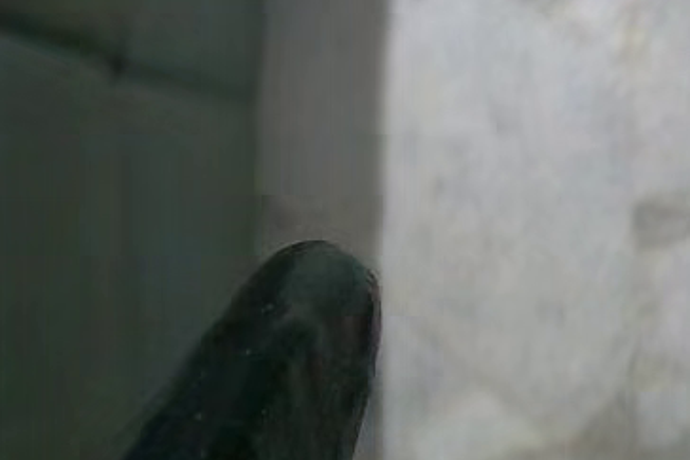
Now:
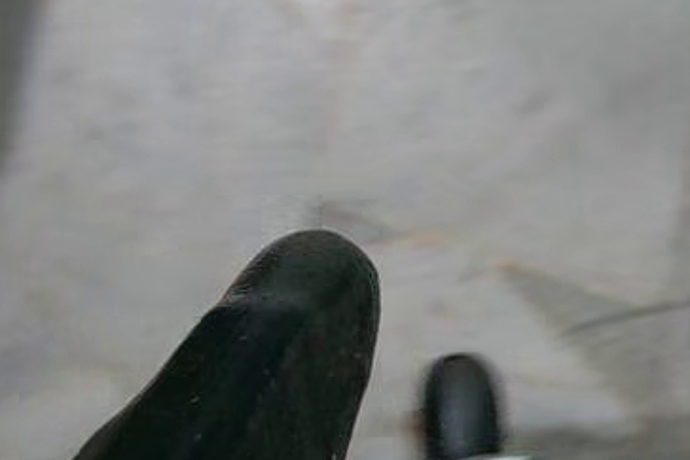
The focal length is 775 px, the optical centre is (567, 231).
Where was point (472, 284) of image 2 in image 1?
out of view
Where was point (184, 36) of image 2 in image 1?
[494, 80]
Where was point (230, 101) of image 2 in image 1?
[543, 127]
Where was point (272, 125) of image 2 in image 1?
[583, 140]
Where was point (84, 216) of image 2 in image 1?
[448, 257]
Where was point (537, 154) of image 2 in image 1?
out of view
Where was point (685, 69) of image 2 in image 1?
out of view
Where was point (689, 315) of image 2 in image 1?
out of view
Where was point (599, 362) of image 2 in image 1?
out of view
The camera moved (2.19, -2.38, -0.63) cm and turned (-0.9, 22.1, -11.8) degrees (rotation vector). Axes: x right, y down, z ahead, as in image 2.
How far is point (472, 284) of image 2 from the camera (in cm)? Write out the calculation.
Same point in image 1: out of view, so can't triangulate
Depth by eye ≈ 66.2 cm
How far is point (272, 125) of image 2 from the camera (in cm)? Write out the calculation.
Same point in image 1: (583, 140)
Lens distortion: small
Corrected for the turn = (583, 140) rotated by (0.9, -22.1, 11.8) degrees = (295, 94)
Shift in y = 94 − 125 = -31 px
Pixels from centre = 94 − 231 = -137 px
Depth = (focal length × move down − pixels from centre × move ahead) / shift = (775 × (-2.38) − (-137) × (-0.63)) / (-31) = (-1844.5 − 86.31) / (-31) = -1930.81 / (-31) = 62.3 cm
